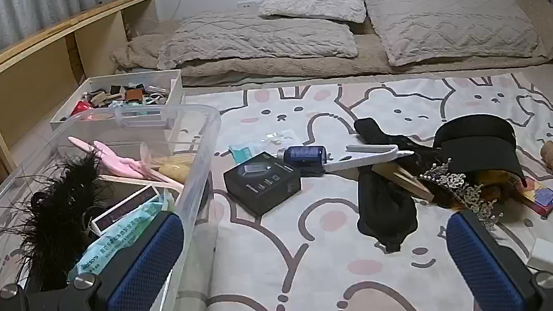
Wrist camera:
Input: I'm trying to figure out if the blue bottle or the black visor cap is closer to the camera. Which? Use a full sentence.
Output: Between the blue bottle and the black visor cap, the one that comes first in depth is the black visor cap.
Input: I'm trying to figure out if the green tissue pack or the rabbit-print blanket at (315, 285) is closer to the camera. Which? Use a full sentence.
Output: Between the green tissue pack and the rabbit-print blanket, the one that comes first in depth is the green tissue pack.
Input: I'm trying to figure out if the white charger or the black box is closer to the camera. Which? Use a full sentence.
Output: Between the white charger and the black box, the one that comes first in depth is the white charger.
Input: What would you say the width of the black box is? Roughly is fine. Use a full sentence.
Output: The estimated width of the black box is 11 cm.
Input: Distance, the black box at (262, 185) to the white charger at (545, 256)? Roughly is fine. Use a full sentence.
Output: The vector from the black box to the white charger has a length of 47 cm.
Input: Estimate how far from the lens the black cloth is. Roughly is fine. Use a full sentence.
Output: The picture puts the black cloth at a depth of 48 cm.
